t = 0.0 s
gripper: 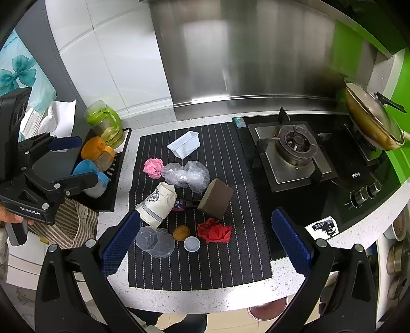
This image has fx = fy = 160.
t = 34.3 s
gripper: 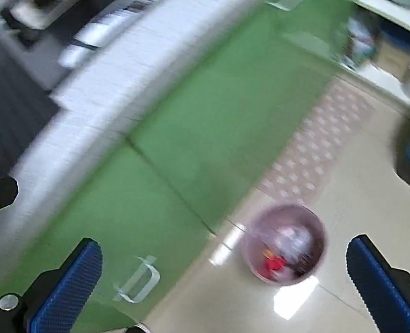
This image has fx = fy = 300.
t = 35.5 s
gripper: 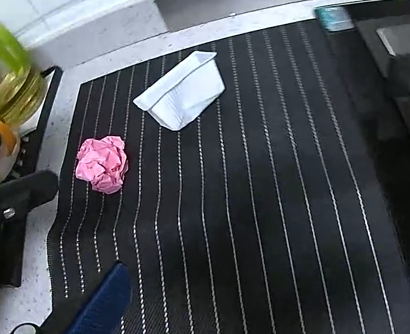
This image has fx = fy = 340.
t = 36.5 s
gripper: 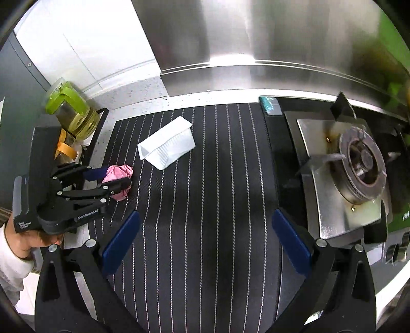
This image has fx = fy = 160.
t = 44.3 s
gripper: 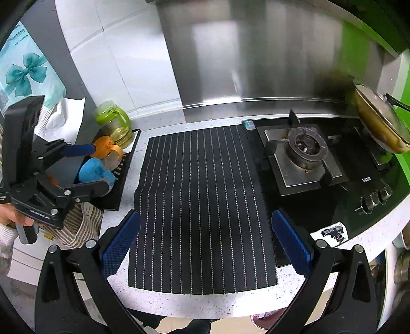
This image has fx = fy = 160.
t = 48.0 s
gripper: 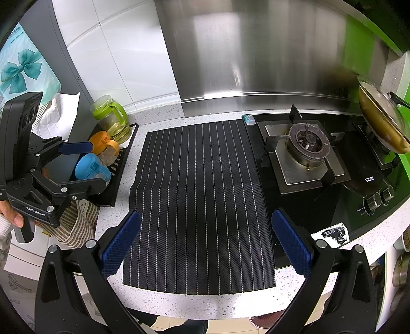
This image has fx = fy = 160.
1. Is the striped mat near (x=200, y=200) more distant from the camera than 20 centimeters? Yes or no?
yes
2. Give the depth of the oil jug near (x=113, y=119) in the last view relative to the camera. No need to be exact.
Its depth is about 44 centimeters.
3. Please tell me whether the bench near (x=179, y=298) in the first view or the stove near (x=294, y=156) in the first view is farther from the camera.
The stove is the more distant one.
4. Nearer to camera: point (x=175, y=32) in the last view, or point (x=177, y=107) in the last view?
Point (x=175, y=32) in the last view is nearer.
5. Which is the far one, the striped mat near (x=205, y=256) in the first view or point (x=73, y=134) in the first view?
Point (x=73, y=134) in the first view is the farther one.
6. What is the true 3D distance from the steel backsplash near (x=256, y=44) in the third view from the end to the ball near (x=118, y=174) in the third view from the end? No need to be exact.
Close to 30 centimeters.
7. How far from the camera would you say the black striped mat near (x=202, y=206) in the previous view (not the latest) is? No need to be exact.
Approximately 33 centimeters.
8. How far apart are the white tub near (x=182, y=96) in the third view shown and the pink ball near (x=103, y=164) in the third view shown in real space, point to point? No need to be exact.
About 9 centimeters apart.
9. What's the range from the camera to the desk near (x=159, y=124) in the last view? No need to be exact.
It's roughly 49 centimeters from the lens.
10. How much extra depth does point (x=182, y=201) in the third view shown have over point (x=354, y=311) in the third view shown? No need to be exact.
Around 8 centimeters, I think.
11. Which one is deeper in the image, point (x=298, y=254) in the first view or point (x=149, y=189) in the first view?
The farther one is point (x=149, y=189) in the first view.
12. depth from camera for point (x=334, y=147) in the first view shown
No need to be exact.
Looks like 38 centimeters.
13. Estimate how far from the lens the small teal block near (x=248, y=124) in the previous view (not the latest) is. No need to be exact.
Around 45 centimeters.
